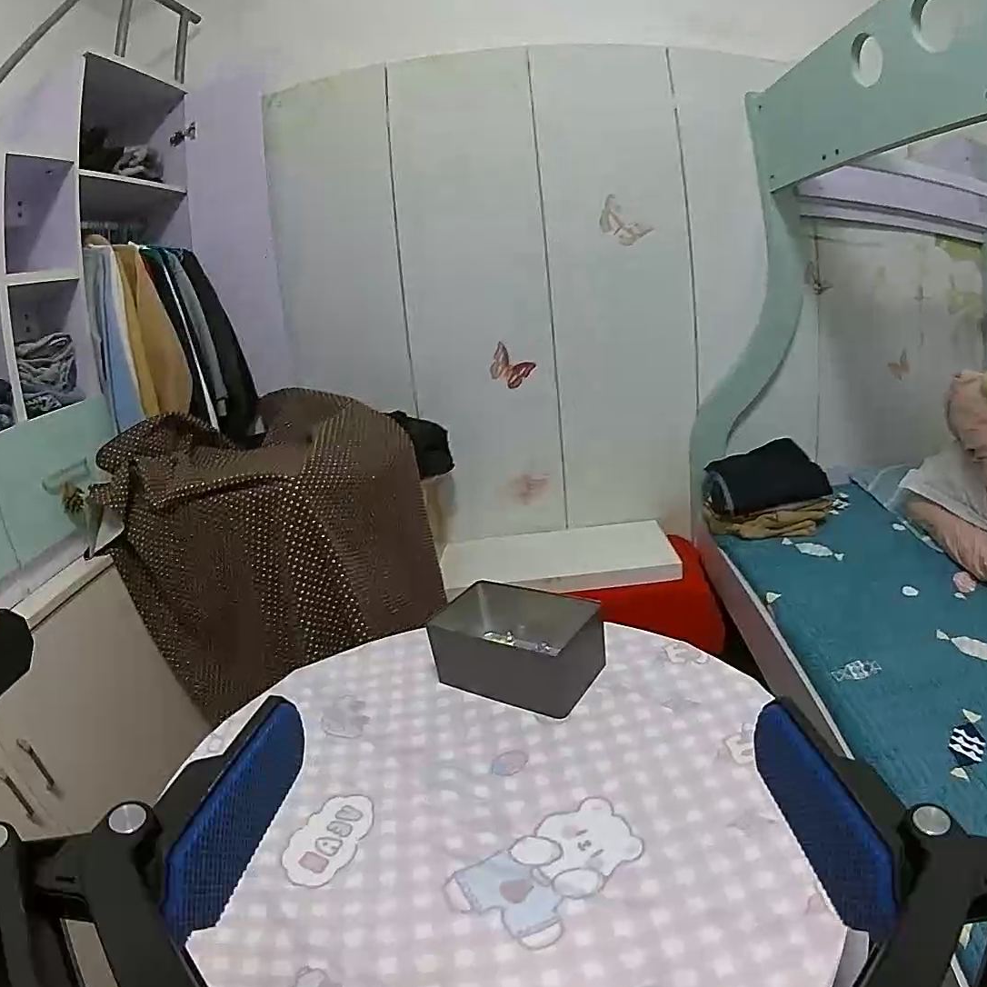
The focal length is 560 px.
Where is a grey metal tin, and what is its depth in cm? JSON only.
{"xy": [520, 649], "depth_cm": 46.0}
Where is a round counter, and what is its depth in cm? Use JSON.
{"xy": [493, 862], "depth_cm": 33.7}
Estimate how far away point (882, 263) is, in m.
1.30
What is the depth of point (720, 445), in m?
1.53
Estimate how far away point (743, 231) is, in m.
1.30
